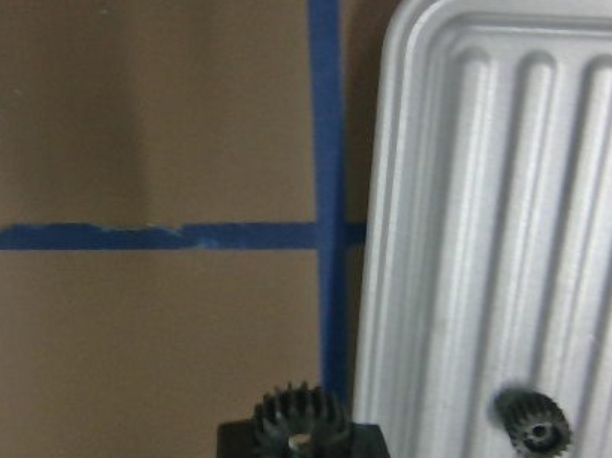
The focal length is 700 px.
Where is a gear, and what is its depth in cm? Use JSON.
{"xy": [303, 430], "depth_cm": 14.8}
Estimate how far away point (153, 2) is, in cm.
22.1
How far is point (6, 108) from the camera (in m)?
0.235
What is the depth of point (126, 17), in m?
0.223
